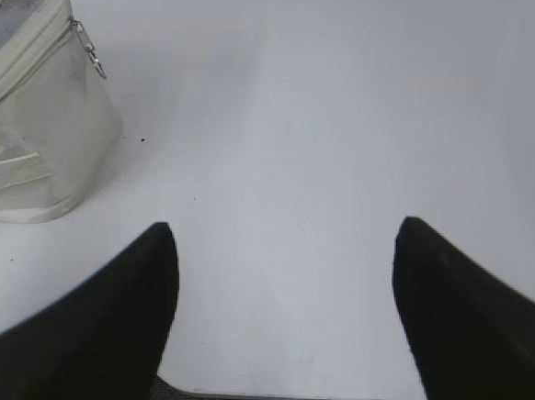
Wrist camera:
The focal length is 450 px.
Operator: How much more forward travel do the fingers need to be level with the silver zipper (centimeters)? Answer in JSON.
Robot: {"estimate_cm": 24.9}
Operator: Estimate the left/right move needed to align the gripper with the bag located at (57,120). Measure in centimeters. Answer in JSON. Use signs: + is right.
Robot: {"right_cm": -16.7}
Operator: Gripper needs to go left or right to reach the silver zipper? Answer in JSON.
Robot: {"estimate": "left"}
